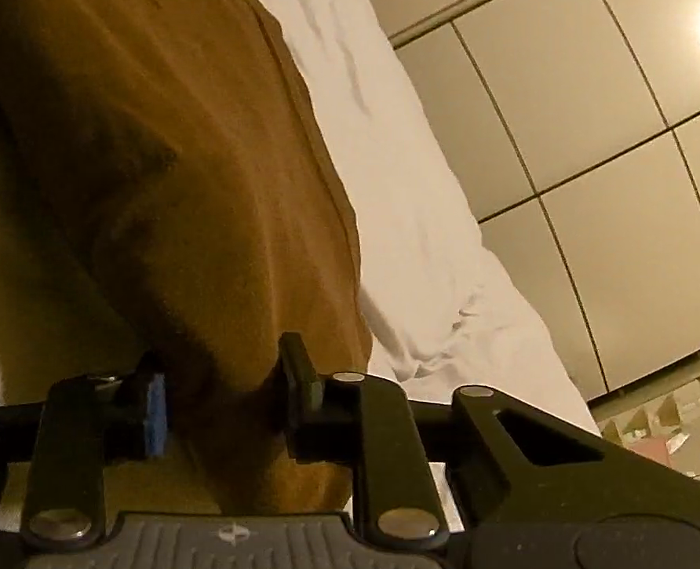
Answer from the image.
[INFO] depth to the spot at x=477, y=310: 67.8 cm.
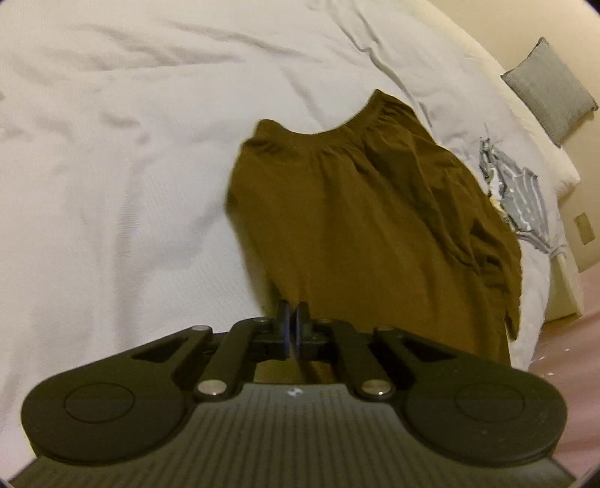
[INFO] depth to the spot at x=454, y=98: 55.5 cm.
